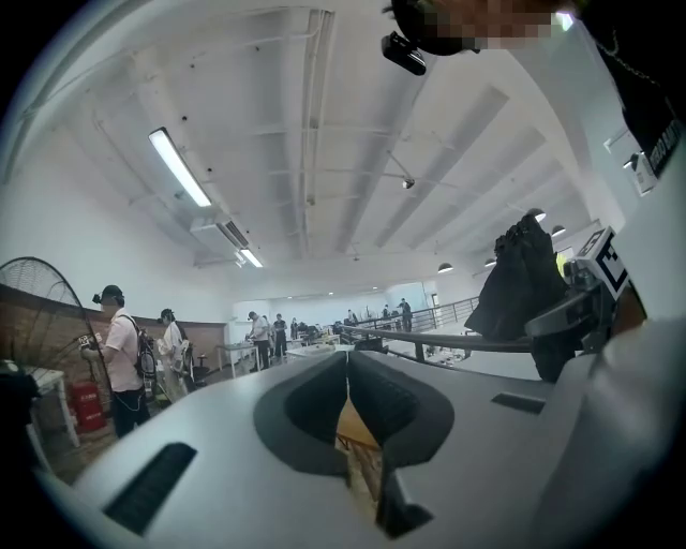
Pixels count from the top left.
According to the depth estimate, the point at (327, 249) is 4.96 m from the camera.
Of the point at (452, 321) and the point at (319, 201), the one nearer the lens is the point at (319, 201).
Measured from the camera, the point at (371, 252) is 5.20 m away.
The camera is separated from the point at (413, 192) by 3.08 m.
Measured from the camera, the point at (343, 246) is 4.78 m away.
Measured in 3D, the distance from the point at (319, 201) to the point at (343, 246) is 2.02 m.
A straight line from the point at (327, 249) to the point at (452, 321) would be 5.44 m long.
